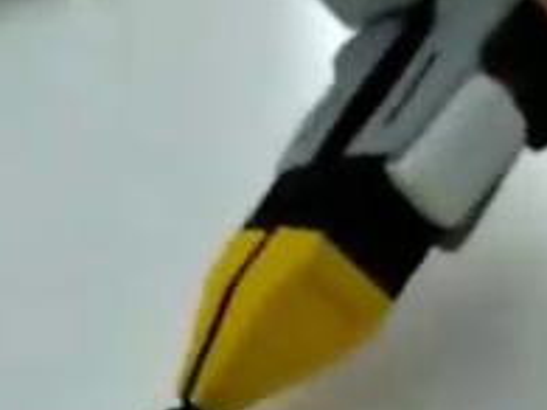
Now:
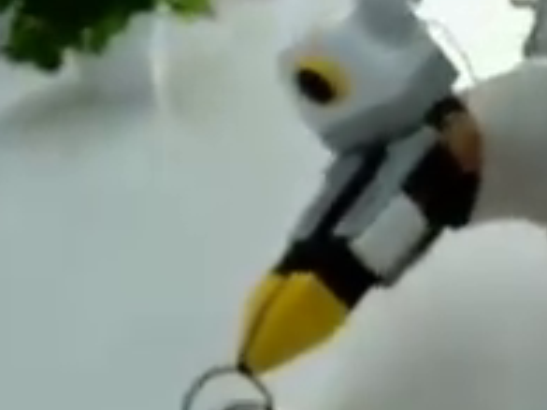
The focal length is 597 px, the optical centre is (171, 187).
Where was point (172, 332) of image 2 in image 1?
[56, 259]
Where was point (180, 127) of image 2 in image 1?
[99, 12]
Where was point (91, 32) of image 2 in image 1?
out of view
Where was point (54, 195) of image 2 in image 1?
out of view
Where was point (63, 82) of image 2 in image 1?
out of view
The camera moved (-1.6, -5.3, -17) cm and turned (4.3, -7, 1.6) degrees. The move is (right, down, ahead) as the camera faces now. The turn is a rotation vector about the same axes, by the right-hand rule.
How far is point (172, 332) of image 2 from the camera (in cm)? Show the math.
In image 1: (56, 259)
Lens distortion: small
Corrected for the turn = (56, 259) rotated by (-4.3, 7, -1.6) degrees = (132, 306)
Parallax in x = 132 - 172 = -40 px
Pixels from centre = 132 - 171 = -39 px
Depth = (focal length * move right - pixels from centre * move ahead) / parallax = (597 * (-1.6) - (-39) * (-17)) / (-40) = (-955.2 - 663) / (-40) = -1618.2 / (-40) = 40.5 cm
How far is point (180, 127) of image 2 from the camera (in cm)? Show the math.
In image 1: (99, 12)
Lens distortion: too large to triangulate
Depth ~ 76.4 cm
